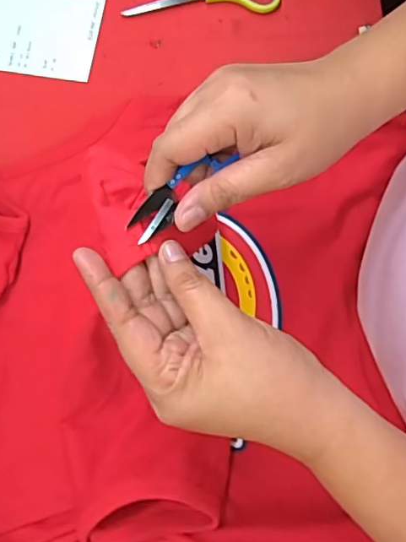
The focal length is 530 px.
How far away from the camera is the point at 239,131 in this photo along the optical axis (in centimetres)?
28.4

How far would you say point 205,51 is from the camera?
57.1 cm

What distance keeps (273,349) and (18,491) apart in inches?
12.62

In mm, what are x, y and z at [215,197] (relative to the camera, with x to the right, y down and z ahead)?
(5, -44, 295)

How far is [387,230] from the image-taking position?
42.1 cm

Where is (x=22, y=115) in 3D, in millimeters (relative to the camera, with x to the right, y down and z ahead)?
(-200, -174, 541)

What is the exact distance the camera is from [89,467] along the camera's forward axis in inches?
17.75

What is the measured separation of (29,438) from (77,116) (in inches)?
12.80

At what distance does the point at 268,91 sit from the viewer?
28.1 cm

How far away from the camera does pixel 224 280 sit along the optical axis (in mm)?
520

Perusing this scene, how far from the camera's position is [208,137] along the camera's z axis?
0.931ft

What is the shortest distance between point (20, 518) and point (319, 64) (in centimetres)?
43.7

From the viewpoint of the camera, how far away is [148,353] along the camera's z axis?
0.283m

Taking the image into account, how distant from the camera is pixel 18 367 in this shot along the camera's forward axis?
1.657 ft

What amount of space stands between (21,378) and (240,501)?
0.220m

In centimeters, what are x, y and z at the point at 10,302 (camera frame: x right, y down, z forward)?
(-19.0, 2.6, 50.5)
